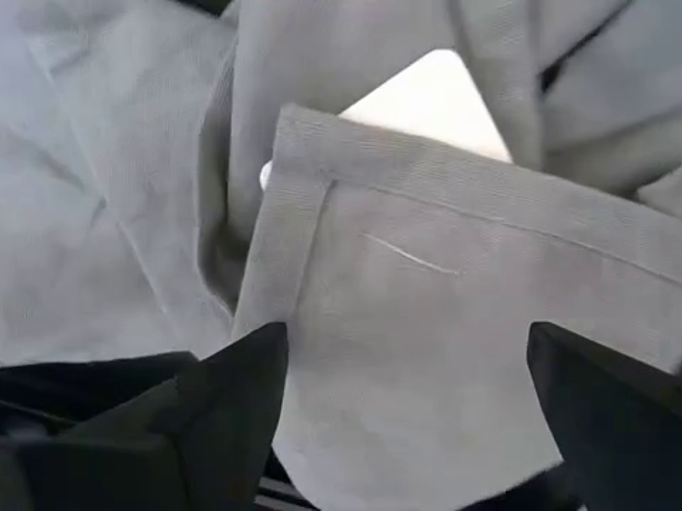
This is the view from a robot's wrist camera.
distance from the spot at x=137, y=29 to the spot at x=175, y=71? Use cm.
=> 1.3
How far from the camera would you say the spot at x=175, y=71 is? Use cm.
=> 12.1
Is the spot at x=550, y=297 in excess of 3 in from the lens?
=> Yes
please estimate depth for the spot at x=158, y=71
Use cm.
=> 12.1
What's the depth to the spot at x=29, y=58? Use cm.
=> 12.2
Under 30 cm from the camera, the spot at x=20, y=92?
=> Yes
